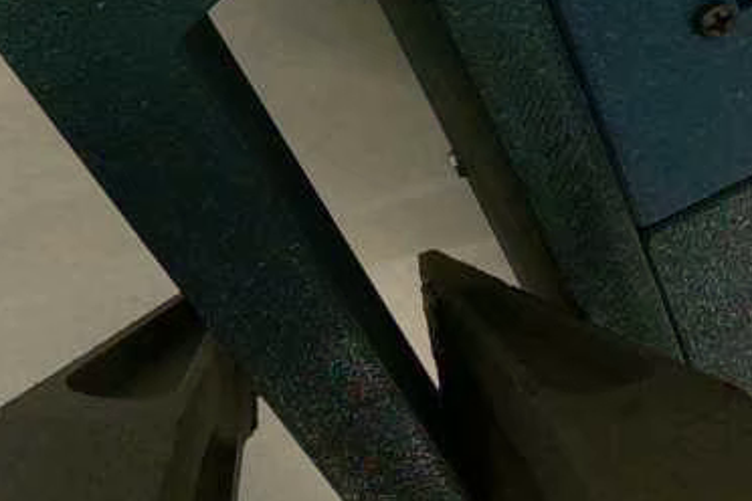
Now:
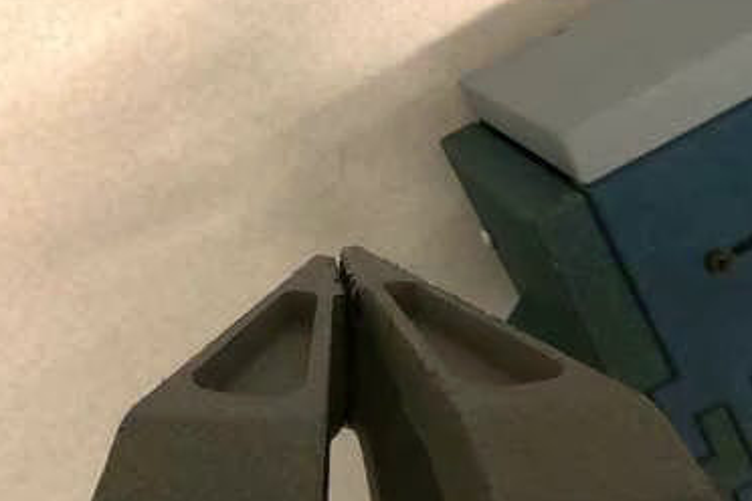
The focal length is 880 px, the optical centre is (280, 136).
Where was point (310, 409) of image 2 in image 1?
on the gripper
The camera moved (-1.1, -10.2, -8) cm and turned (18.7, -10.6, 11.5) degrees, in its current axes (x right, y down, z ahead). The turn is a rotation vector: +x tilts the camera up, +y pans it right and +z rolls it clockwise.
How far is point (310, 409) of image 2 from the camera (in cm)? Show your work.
Match in image 1: it moves with the camera, so can't triangulate
Depth by eye: about 8.5 cm
